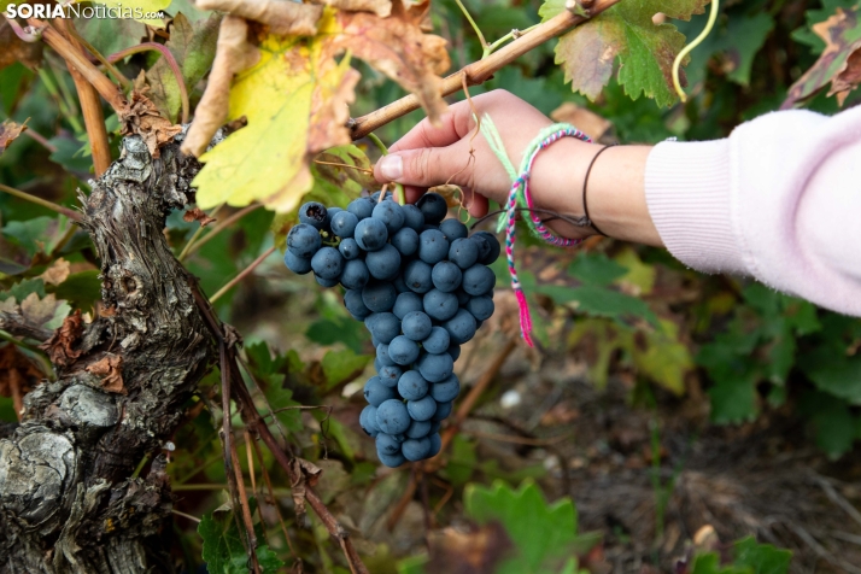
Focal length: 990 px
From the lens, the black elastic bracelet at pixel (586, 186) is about 64.9 cm away.
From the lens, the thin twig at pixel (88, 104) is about 68.0 cm away.
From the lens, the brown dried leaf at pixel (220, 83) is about 55.8 cm away.
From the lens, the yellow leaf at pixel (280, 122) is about 55.4 cm away.
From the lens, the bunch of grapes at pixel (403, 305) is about 62.1 cm away.
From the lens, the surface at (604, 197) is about 64.8 cm away.
